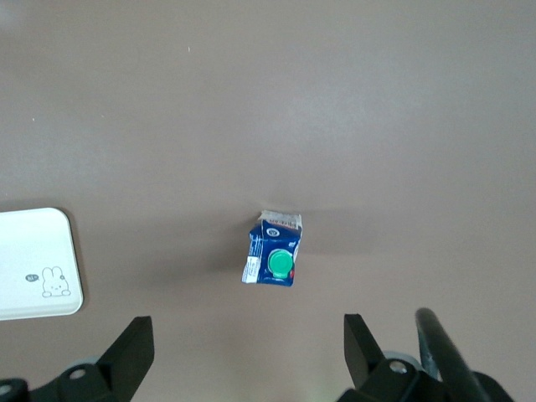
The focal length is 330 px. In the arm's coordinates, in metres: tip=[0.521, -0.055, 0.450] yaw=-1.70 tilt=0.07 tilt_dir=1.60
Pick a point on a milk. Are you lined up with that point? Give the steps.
Milk: at (275, 250)
Going straight down, the gripper lands at: (278, 203)
Offset right in the picture ≈ 0.002 m
Offset up in the picture ≈ -0.036 m
Picture right, in the arm's axes = (cos(yaw), sin(yaw)) = (cos(-1.70), sin(-1.70)) = (-0.129, -0.992)
Picture up, in the arm's axes = (-sin(yaw), cos(yaw)) = (0.992, -0.129)
Move = offset right × picture right + offset up × picture up = 0.002 × (-0.129, -0.992) + (-0.036) × (0.992, -0.129) = (-0.036, 0.003) m
New position = tip + move = (0.521, -0.055) + (-0.036, 0.003) = (0.485, -0.052) m
Length of the move = √((-0.036)² + 0.003²) = 0.036 m
Lined up (within 0.02 m)? 0.036 ≥ 0.02, so no
